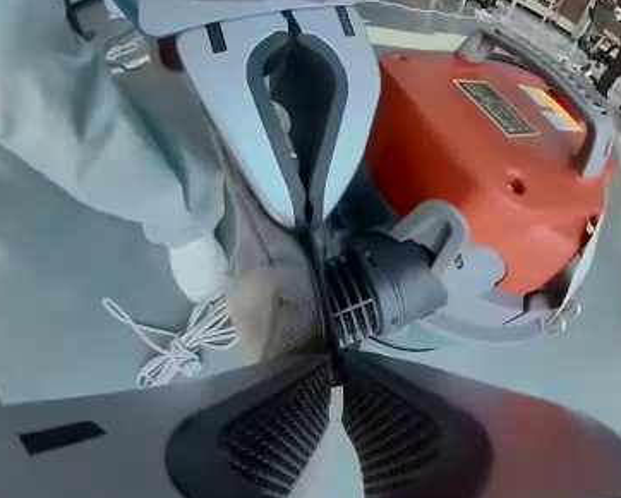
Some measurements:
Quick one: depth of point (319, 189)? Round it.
Somewhere near 5 inches.

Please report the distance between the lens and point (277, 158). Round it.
Looks like 5 inches.

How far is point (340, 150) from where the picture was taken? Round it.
Looks like 5 inches.

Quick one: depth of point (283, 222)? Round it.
5 inches, roughly.

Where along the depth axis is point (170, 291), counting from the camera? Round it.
Depth: 20 inches.

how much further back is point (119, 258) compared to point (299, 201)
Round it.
Depth difference is 16 inches.

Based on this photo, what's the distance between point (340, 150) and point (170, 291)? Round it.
20 inches or so.

